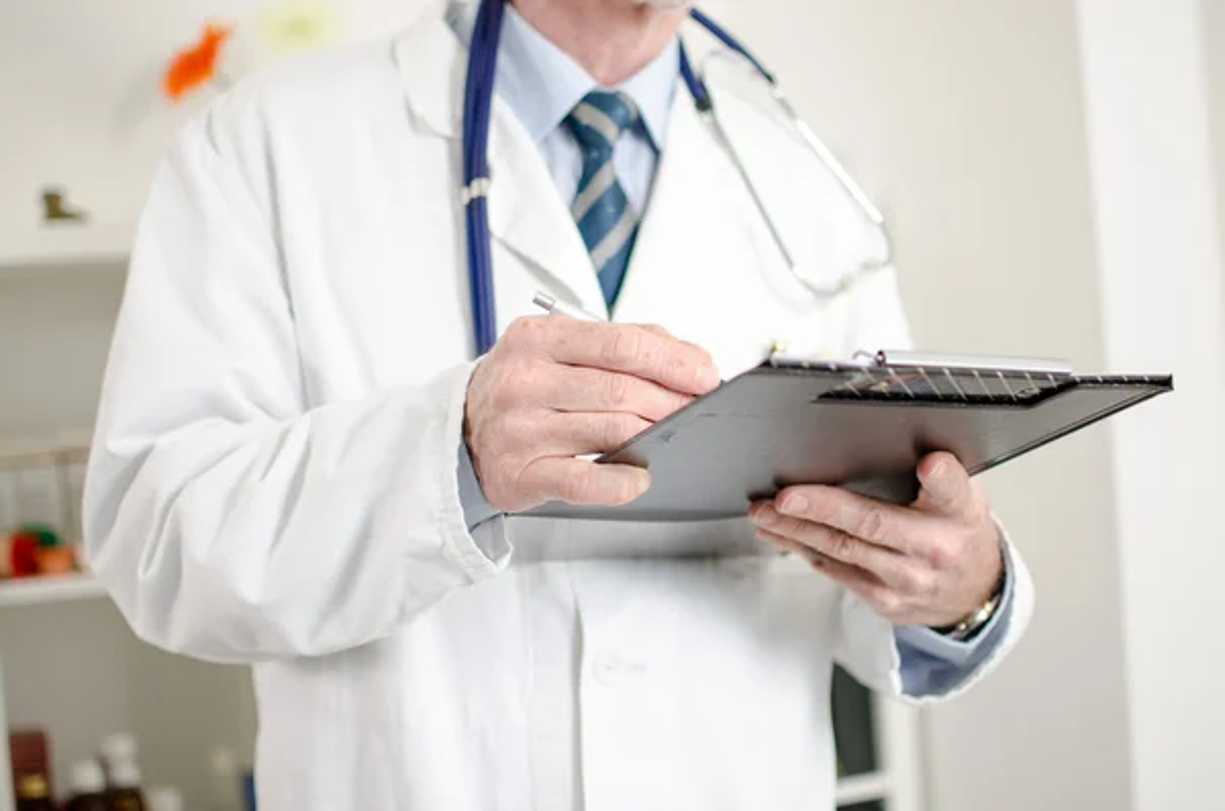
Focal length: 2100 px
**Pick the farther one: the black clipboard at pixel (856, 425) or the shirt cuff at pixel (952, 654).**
shirt cuff

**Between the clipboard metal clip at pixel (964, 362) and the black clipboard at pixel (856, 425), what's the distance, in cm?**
8.2

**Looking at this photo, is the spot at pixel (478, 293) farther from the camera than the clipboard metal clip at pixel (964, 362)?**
Yes.

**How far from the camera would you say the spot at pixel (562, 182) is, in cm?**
136.5

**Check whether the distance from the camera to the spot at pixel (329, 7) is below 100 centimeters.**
No.

